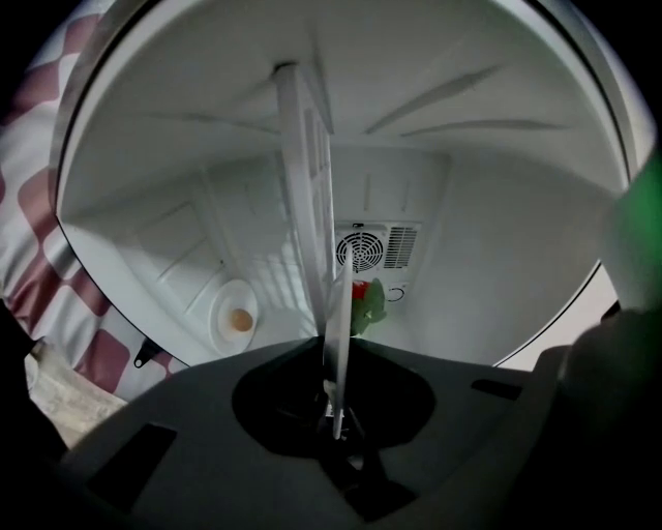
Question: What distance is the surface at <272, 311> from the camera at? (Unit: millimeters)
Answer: roughly 379 millimeters

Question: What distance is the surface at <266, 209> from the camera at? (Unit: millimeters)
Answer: roughly 232 millimeters

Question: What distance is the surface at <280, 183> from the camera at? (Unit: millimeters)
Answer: roughly 207 millimeters

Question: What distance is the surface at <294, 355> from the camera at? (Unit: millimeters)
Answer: roughly 73 millimeters

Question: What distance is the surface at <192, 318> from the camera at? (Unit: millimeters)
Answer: roughly 182 millimeters

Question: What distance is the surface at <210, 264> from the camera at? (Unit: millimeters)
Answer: roughly 222 millimeters

